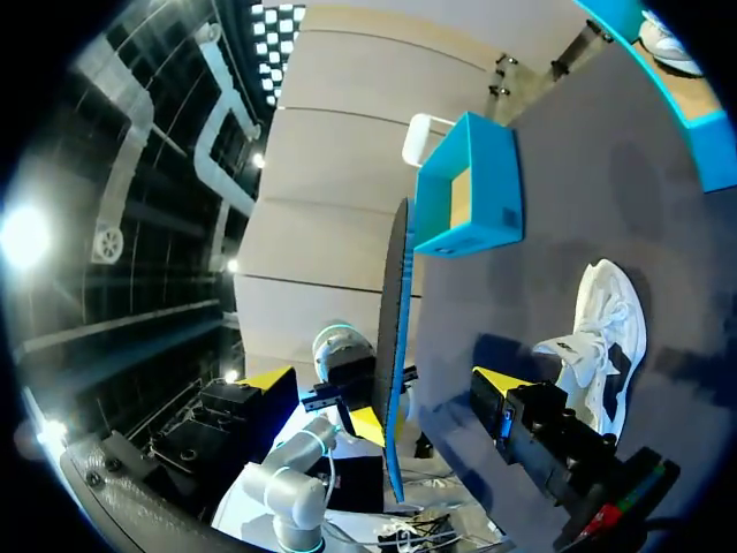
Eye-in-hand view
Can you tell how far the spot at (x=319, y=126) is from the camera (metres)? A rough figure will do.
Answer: 1.6 m
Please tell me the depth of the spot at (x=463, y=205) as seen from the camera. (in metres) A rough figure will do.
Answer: 0.7 m
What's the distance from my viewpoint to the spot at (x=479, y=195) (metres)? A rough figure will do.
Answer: 0.4 m
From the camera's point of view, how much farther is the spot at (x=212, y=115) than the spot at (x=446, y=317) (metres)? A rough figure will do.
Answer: 2.2 m
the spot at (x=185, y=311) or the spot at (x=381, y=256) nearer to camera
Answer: The spot at (x=381, y=256)
